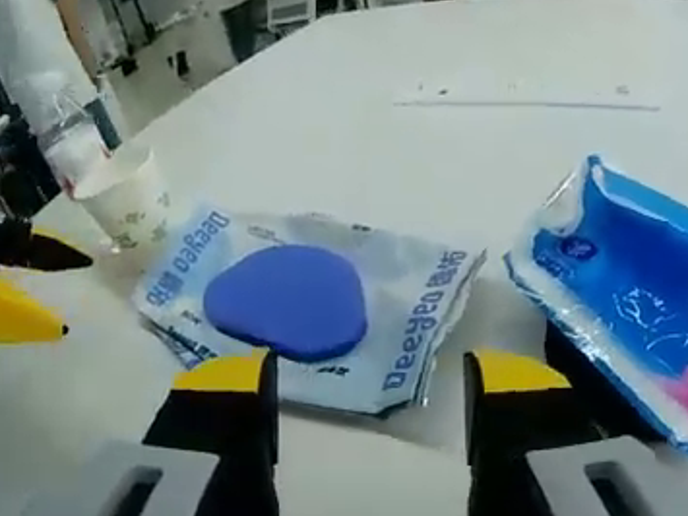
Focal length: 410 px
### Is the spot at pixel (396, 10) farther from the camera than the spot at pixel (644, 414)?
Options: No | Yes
Yes

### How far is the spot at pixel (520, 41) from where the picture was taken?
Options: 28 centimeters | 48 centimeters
48 centimeters

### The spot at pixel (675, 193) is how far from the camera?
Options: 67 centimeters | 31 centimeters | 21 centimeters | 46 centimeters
21 centimeters

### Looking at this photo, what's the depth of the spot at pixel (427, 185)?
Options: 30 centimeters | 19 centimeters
30 centimeters

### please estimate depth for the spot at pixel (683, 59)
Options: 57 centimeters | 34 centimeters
34 centimeters

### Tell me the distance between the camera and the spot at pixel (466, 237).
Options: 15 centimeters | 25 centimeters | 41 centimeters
25 centimeters

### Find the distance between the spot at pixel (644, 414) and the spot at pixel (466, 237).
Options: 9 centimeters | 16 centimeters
16 centimeters

